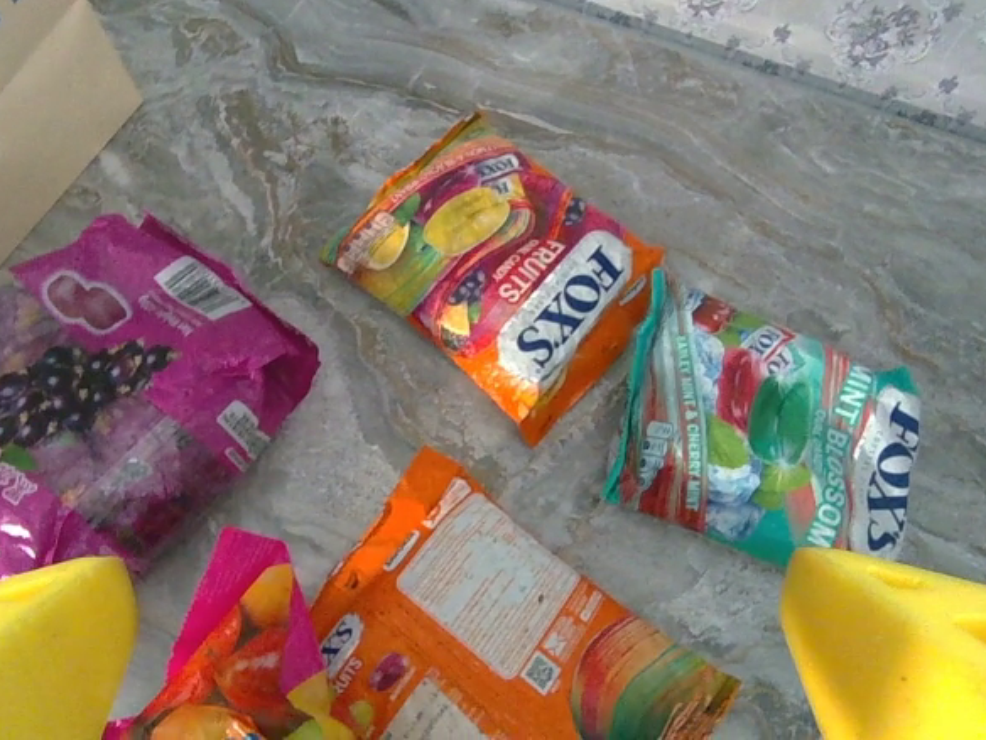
If you pan a magnifier downward starting at the photo's top edge, which of the teal packet @ (763,443) or the red packet @ (245,676) does it pass over first?
A. the red packet
B. the teal packet
B. the teal packet
Suppose two grippers wait at opposite side edges of the image. Which one, left or right, has the longer reach to the purple packet @ (97,392)?
A. right
B. left
A. right
If I drag the purple packet @ (97,392) straight toward the teal packet @ (763,443), which way does it move in the image, right or left?
A. right
B. left
A. right
Relative to the teal packet @ (763,443), is steering to the left a move away from or toward it?
A. toward
B. away from
B. away from
